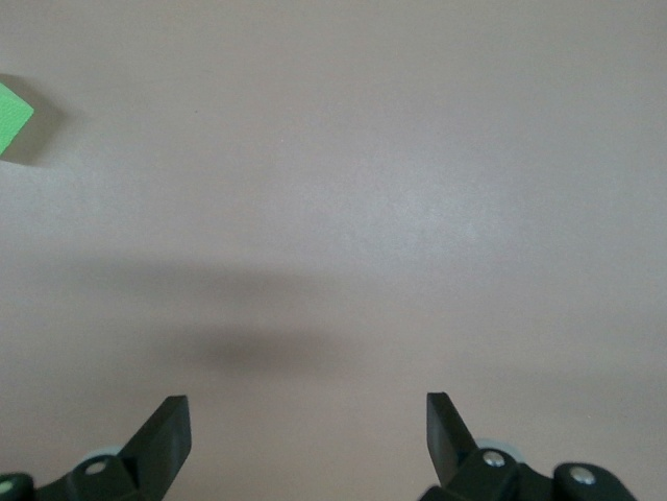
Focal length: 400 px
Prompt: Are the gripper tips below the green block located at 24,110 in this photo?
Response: Yes.

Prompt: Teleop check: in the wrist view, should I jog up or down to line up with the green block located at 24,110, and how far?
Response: The up/down move of the end effector in its own frame that lines it up with the green block located at 24,110 is 16.8 cm up.

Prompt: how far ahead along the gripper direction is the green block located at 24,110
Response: The approach depth from the fingertips to the green block located at 24,110 is about 23.6 cm.

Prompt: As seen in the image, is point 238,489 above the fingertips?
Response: No.

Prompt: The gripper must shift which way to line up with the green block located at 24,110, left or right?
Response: In this image, the green block located at 24,110 sits on the gripper's left.

